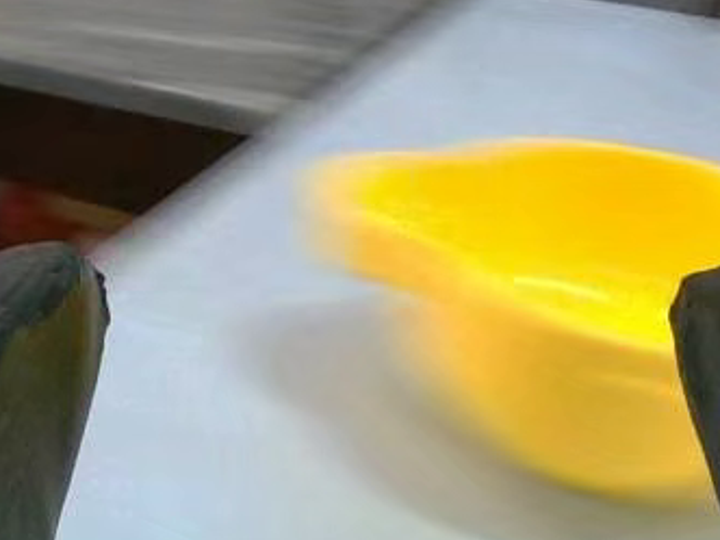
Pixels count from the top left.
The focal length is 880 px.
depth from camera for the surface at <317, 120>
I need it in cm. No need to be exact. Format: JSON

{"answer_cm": 42}

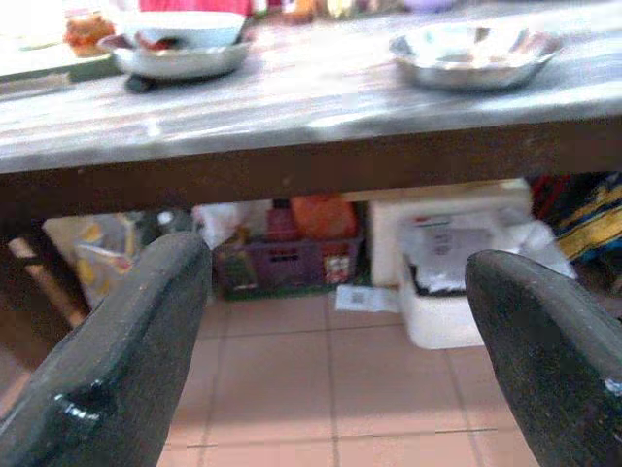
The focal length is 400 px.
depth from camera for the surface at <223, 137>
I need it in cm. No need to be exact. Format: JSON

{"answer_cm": 35}

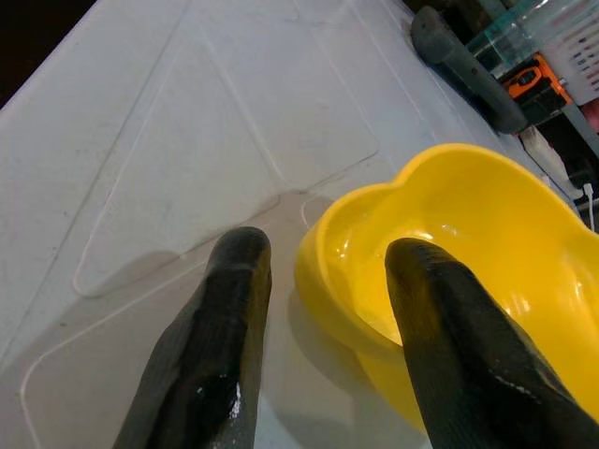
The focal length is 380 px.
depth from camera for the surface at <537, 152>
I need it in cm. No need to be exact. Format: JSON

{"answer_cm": 60}

